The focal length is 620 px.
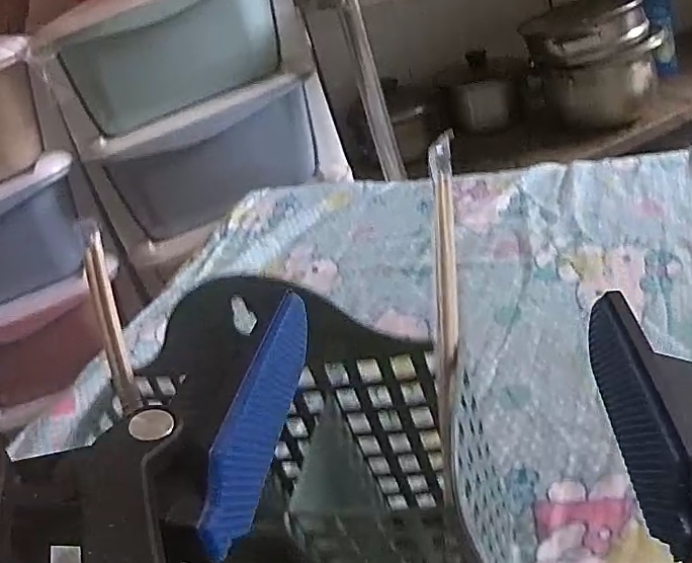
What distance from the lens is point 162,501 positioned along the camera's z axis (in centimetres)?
7.4

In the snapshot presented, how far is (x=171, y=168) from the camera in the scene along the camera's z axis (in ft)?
2.577

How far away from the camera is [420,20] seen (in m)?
1.124

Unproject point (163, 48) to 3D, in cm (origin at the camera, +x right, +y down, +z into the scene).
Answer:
(-23.7, -27.8, 71.7)

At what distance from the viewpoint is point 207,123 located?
0.754 meters

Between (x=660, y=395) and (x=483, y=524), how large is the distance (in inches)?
5.88

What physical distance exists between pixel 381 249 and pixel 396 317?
112mm

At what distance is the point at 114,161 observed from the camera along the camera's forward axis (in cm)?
78.4

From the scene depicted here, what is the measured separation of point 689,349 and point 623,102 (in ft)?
2.347

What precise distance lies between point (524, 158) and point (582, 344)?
65.9 cm

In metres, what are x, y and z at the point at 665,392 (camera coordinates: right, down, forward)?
(0.045, 0.018, 0.081)

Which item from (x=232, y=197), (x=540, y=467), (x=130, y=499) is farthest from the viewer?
(x=232, y=197)

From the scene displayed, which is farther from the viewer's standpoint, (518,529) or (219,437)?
(518,529)

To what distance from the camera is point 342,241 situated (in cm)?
60.8

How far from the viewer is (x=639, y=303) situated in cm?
38.5

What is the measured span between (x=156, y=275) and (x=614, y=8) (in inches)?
32.16

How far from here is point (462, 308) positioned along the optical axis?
0.453m

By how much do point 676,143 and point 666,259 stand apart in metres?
0.798

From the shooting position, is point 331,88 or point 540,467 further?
point 331,88

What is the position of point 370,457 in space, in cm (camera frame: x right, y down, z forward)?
(0.9, 8.2, 28.1)

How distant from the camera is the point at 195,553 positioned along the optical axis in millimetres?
72

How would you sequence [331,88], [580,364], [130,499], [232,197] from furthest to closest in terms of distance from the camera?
1. [331,88]
2. [232,197]
3. [580,364]
4. [130,499]

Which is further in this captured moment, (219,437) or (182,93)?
(182,93)
